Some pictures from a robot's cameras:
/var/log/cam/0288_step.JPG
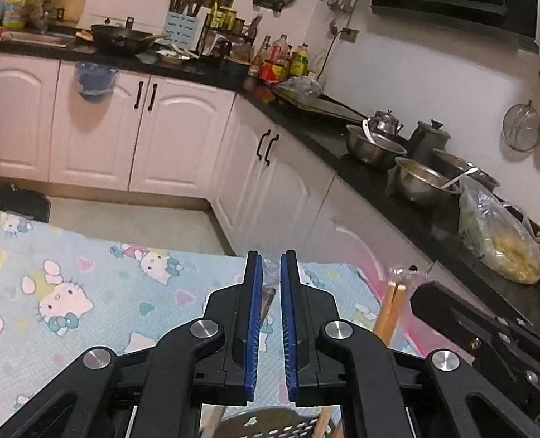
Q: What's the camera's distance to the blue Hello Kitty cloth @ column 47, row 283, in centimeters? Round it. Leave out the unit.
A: 43
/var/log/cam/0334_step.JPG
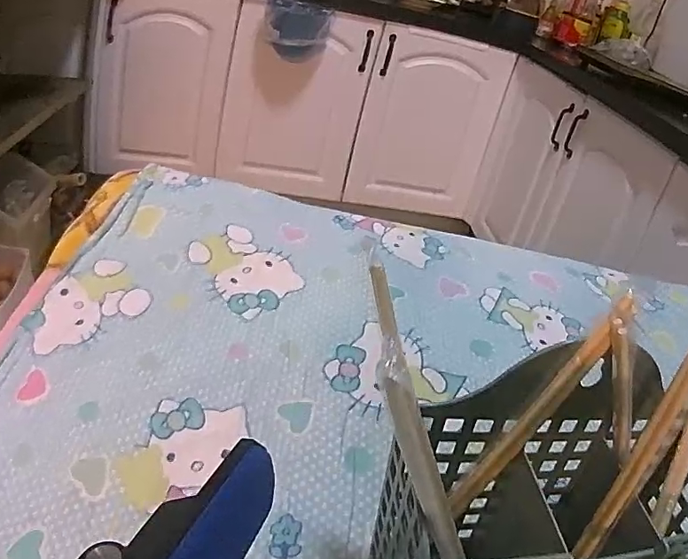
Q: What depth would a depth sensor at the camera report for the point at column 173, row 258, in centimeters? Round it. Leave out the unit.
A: 49
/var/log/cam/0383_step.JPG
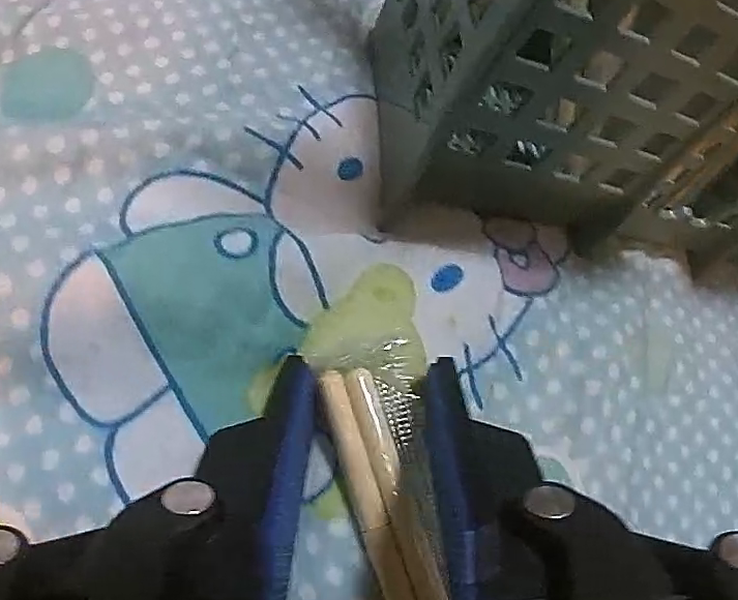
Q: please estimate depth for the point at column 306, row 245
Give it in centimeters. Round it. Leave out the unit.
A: 13
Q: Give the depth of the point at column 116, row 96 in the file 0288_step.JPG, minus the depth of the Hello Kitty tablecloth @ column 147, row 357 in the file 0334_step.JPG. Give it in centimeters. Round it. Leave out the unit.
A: 91
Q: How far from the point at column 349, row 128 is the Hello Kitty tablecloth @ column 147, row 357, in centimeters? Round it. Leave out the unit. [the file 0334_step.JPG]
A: 131
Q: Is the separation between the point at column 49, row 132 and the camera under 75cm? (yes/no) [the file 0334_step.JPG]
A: no
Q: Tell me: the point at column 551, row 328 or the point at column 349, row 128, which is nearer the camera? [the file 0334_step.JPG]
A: point at column 551, row 328
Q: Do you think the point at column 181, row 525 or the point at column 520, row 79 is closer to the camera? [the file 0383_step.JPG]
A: point at column 181, row 525
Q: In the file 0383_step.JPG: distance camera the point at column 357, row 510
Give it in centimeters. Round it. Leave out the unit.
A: 11
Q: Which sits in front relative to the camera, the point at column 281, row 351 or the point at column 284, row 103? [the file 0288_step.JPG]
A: point at column 281, row 351
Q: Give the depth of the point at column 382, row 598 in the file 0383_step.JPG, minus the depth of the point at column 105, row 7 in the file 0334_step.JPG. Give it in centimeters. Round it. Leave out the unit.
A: -119
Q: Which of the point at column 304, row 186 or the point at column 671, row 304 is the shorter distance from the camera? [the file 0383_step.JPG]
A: point at column 304, row 186
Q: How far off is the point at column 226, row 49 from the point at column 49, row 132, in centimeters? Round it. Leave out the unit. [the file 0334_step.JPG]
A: 58
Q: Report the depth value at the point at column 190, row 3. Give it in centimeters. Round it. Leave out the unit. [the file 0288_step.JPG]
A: 164
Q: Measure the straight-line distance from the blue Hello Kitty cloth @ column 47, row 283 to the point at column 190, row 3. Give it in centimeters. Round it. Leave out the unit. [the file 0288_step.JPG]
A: 180
